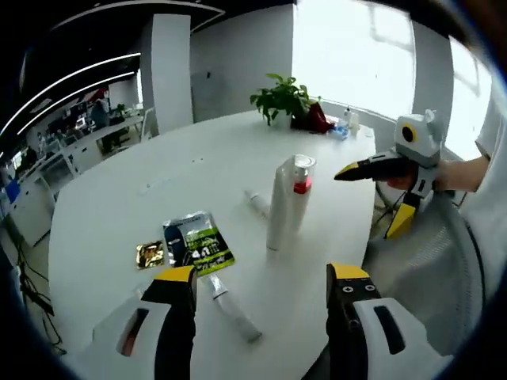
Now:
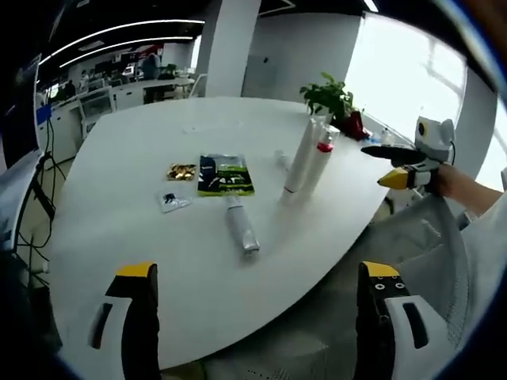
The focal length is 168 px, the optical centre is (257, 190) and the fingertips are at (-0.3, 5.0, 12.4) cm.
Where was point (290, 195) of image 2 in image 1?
[275, 253]
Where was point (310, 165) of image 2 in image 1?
[290, 215]
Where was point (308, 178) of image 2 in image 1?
[291, 228]
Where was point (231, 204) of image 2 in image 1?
[215, 291]
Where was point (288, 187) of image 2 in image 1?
[272, 245]
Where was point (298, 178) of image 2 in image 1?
[280, 234]
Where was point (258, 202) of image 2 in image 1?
[242, 271]
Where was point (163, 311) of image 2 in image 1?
out of view
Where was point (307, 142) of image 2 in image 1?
[282, 190]
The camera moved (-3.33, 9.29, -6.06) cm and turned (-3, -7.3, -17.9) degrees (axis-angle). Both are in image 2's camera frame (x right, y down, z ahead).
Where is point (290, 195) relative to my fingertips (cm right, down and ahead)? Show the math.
In image 1: (275, 253)
Lens distortion: small
With the camera's turn undone = (275, 253) rotated by (3, 7.3, 17.9) degrees = (277, 250)
Disparity in y = 250 - 195 = 55 px
Pixels from centre = 250 - 190 = 60 px
Depth = (focal length * move down - pixels from centre * move ahead) / disparity = (168 * 9.29 - 60 * (-6.06)) / 55 = (1560.72 - (-363.6)) / 55 = 1924.32 / 55 = 35.0 cm
Right of the camera ≈ 7.0 cm
Down from the camera ≈ 1.2 cm
From the fingertips = (right, down, depth) - fingertips = (7.0, 1.2, 35.0) - (-0.3, 5.0, 12.4) = (7.3, -3.8, 22.6) cm
If I closed now, would that point be between the fingertips? no
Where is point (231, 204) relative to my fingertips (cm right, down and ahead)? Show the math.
In image 1: (215, 291)
Lens distortion: too large to triangulate
Depth by eye ≈ 29.0 cm
Right of the camera = (x - centre x) * depth / focal length = (231 - 257) * 29.0 / 168 = -4.5 cm
Down from the camera = (y - centre y) * depth / focal length = (204 - 190) * 29.0 / 168 = 2.4 cm
From the fingertips = (right, down, depth) - fingertips = (-4.5, 2.4, 29.0) - (-0.3, 5.0, 12.4) = (-4.2, -2.6, 16.6) cm
If I closed now, would that point be between the fingertips? no
